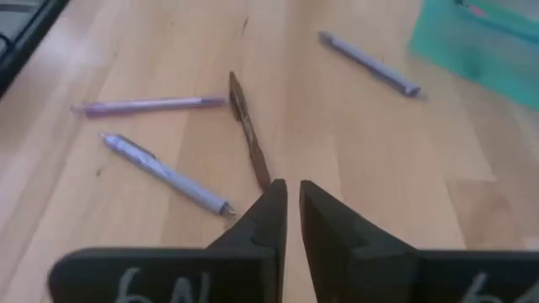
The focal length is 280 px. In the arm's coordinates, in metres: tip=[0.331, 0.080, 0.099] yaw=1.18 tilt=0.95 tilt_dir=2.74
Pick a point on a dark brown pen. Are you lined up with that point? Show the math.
Dark brown pen: at (238, 102)
Spot straight below the gripper: (281, 259)
Error right in the image ≈ -0.040 m
Error up in the image ≈ 0.146 m
Image right, in the arm's axes = (cos(yaw), sin(yaw)) = (cos(1.18), sin(1.18)) = (0.381, 0.925)
Image up, in the arm's axes = (-sin(yaw), cos(yaw)) = (-0.925, 0.381)
Move = error right · image right + error up · image up = -0.040 · (0.381, 0.925) + 0.146 · (-0.925, 0.381) = (-0.150, 0.019) m
New position = tip + move = (0.331, 0.080) + (-0.150, 0.019) = (0.181, 0.099) m
Distance to move = √((-0.150)² + 0.019²) = 0.151 m
Lined up (within 0.02 m)? 0.151 ≥ 0.02, so no
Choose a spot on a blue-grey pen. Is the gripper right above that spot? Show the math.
Blue-grey pen: at (119, 143)
Spot straight below the gripper: (281, 259)
Error right in the image ≈ -0.140 m
Error up in the image ≈ 0.091 m
Image right, in the arm's axes = (cos(yaw), sin(yaw)) = (cos(1.18), sin(1.18)) = (0.381, 0.925)
Image up, in the arm's axes = (-sin(yaw), cos(yaw)) = (-0.925, 0.381)
Move = error right · image right + error up · image up = -0.140 · (0.381, 0.925) + 0.091 · (-0.925, 0.381) = (-0.138, -0.095) m
New position = tip + move = (0.331, 0.080) + (-0.138, -0.095) = (0.193, -0.015) m
Distance to move = √((-0.138)² + (-0.095)²) = 0.168 m
Lined up (within 0.02 m)? 0.168 ≥ 0.02, so no
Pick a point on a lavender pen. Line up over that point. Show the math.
Lavender pen: at (94, 109)
Spot straight below the gripper: (281, 259)
Error right in the image ≈ -0.175 m
Error up in the image ≈ 0.130 m
Image right, in the arm's axes = (cos(yaw), sin(yaw)) = (cos(1.18), sin(1.18)) = (0.381, 0.925)
Image up, in the arm's axes = (-sin(yaw), cos(yaw)) = (-0.925, 0.381)
Move = error right · image right + error up · image up = -0.175 · (0.381, 0.925) + 0.130 · (-0.925, 0.381) = (-0.187, -0.112) m
New position = tip + move = (0.331, 0.080) + (-0.187, -0.112) = (0.144, -0.032) m
Distance to move = √((-0.187)² + (-0.112)²) = 0.218 m
Lined up already (within 0.02 m)? 0.218 ≥ 0.02, so no
